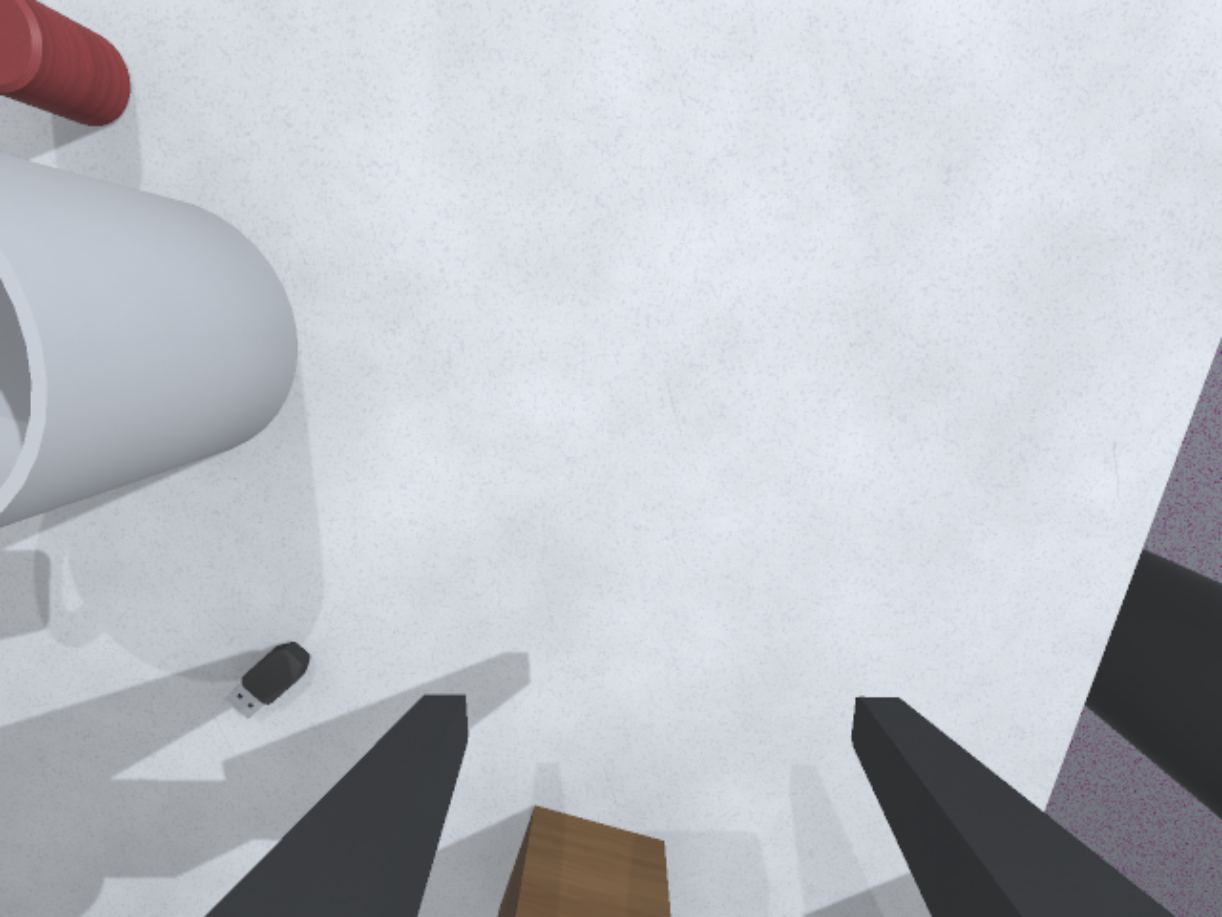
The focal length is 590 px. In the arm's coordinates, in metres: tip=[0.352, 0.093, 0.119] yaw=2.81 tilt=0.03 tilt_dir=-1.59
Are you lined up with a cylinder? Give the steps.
Cylinder: at (60, 65)
Going straight down, the gripper lands at: (643, 551)
Offset right in the image ≈ -0.160 m
Offset up in the image ≈ 0.150 m
Image right, in the arm's axes = (cos(yaw), sin(yaw)) = (cos(2.81), sin(2.81)) = (-0.946, 0.326)
Image up, in the arm's axes = (-sin(yaw), cos(yaw)) = (-0.326, -0.946)
Move = offset right * image right + offset up * image up = -0.160 * (-0.946, 0.326) + 0.150 * (-0.326, -0.946) = (0.102, -0.194) m
New position = tip + move = (0.352, 0.093) + (0.102, -0.194) = (0.454, -0.101) m
Length of the move = sqrt(0.102^2 + (-0.194)^2) = 0.219 m
Lined up (within 0.02 m)? 0.219 >= 0.02, so no
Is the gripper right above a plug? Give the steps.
Plug: at (270, 679)
Going straight down, the gripper lands at: (643, 551)
Offset right in the image ≈ -0.137 m
Offset up in the image ≈ -0.046 m
Image right, in the arm's axes = (cos(yaw), sin(yaw)) = (cos(2.81), sin(2.81)) = (-0.946, 0.326)
Image up, in the arm's axes = (-sin(yaw), cos(yaw)) = (-0.326, -0.946)
Move = offset right * image right + offset up * image up = -0.137 * (-0.946, 0.326) + (-0.046) * (-0.326, -0.946) = (0.145, -0.001) m
New position = tip + move = (0.352, 0.093) + (0.145, -0.001) = (0.497, 0.092) m
Length of the move = sqrt(0.145^2 + (-0.001)^2) = 0.145 m
Lined up (within 0.02 m)? 0.145 >= 0.02, so no
